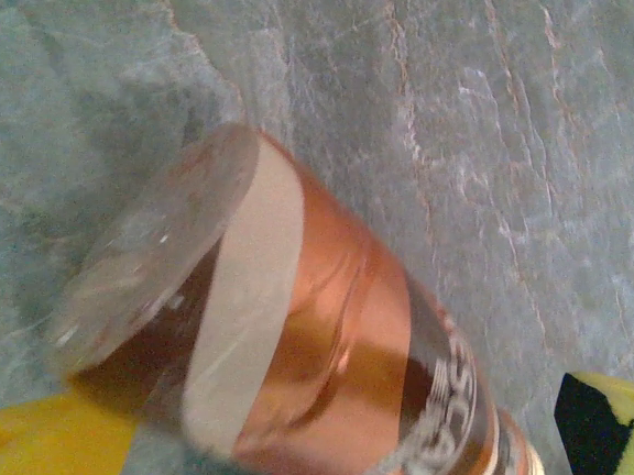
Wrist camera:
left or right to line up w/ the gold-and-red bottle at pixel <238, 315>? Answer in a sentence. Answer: I'd say left.
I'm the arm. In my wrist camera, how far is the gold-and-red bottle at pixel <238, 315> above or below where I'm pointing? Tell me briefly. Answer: Estimate: 1.4 inches up.
